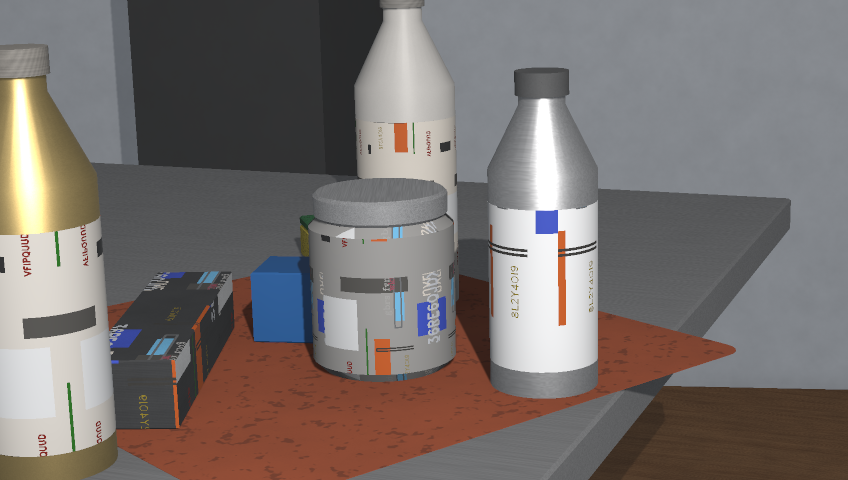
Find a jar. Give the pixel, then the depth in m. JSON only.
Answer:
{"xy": [382, 279], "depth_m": 0.848}

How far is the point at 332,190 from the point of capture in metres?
0.88

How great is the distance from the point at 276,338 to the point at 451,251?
0.466 feet

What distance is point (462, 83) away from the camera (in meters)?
3.18

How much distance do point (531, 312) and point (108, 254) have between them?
0.49m

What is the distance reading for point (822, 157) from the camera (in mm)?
3107

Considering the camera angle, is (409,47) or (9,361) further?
(409,47)

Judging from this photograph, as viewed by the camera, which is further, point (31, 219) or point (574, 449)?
point (574, 449)

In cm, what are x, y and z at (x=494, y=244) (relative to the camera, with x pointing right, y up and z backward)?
(3.9, -0.2, -83.0)

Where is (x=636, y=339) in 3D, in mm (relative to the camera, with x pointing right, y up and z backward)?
(132, -62, -937)

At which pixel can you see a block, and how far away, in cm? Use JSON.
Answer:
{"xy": [282, 300], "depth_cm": 94.2}

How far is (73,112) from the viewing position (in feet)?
10.89

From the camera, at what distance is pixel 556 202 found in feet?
2.65

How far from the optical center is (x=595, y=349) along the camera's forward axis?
84.4cm

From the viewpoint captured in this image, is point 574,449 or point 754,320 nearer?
point 574,449

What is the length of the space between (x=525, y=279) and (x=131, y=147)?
2604 millimetres

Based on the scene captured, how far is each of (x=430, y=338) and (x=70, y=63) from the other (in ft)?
8.49

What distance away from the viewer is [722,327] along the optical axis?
321.7 cm

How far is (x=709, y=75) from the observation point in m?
3.10
